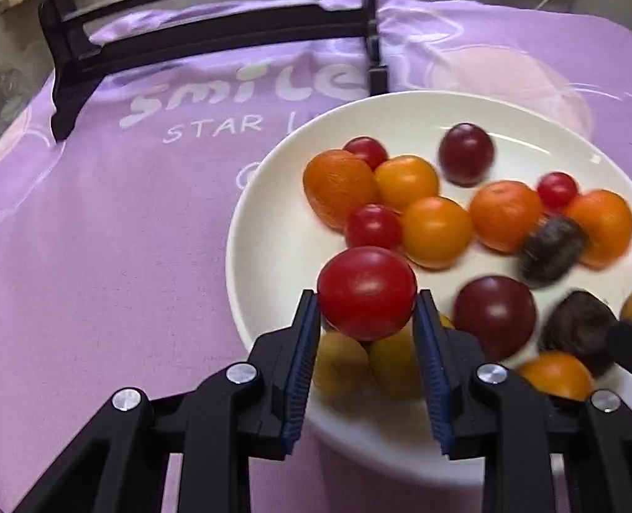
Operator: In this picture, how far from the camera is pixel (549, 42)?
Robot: 32.7 centimeters.
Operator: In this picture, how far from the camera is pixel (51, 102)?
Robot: 36.1 centimeters.
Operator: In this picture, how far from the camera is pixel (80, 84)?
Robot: 35.0 centimeters.
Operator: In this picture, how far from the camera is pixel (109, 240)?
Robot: 24.0 centimeters.
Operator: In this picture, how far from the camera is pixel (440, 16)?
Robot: 37.3 centimeters.
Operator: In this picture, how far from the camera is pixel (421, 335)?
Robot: 10.3 centimeters.
